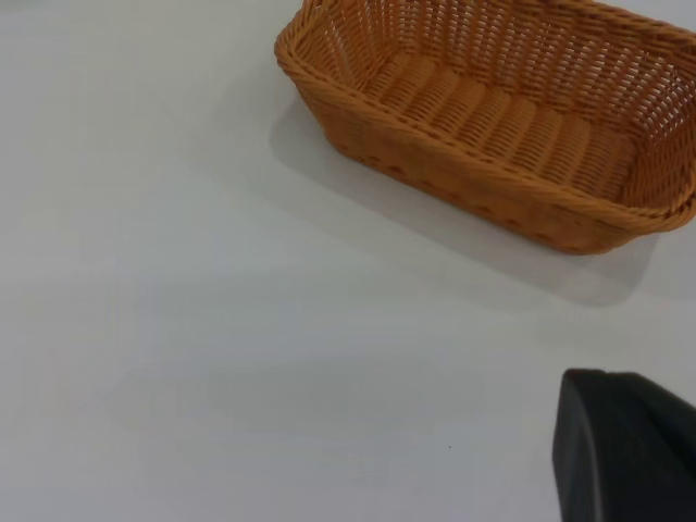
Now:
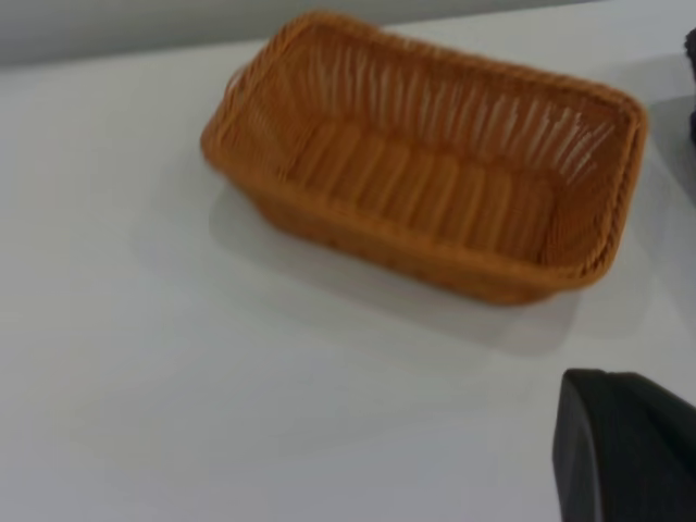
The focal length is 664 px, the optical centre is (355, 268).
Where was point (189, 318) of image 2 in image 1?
[242, 227]
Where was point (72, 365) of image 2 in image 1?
[121, 258]
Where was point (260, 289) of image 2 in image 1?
[316, 209]
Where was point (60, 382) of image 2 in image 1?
[107, 272]
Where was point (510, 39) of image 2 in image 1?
out of view
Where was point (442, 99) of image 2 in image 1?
[527, 36]
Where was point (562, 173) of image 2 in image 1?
[646, 127]
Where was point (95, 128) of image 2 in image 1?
[165, 35]
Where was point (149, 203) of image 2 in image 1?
[213, 113]
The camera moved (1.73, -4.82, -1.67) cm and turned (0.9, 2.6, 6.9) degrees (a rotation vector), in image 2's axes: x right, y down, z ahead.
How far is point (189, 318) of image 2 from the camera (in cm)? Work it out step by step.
Match in image 1: (242, 227)
Lens distortion: small
With the camera's turn undone = (242, 227) rotated by (-0.9, -2.6, -6.9) degrees = (207, 253)
Disparity in y = 253 - 318 = -65 px
Pixels from centre = 253 - 268 = -15 px
Depth = (focal length * move down - pixels from centre * move ahead) / disparity = (664 * (-4.82) - (-15) * (-1.67)) / (-65) = (-3200.48 - 25.05) / (-65) = -3225.53 / (-65) = 49.6 cm
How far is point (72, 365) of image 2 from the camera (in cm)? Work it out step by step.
Match in image 1: (121, 258)
Lens distortion: small
With the camera's turn undone = (121, 258) rotated by (-0.9, -2.6, -6.9) degrees = (88, 299)
Disparity in y = 299 - 365 = -66 px
Pixels from centre = 299 - 268 = 31 px
Depth = (focal length * move down - pixels from centre * move ahead) / disparity = (664 * (-4.82) - 31 * (-1.67)) / (-66) = (-3200.48 - (-51.77)) / (-66) = -3148.71 / (-66) = 47.7 cm
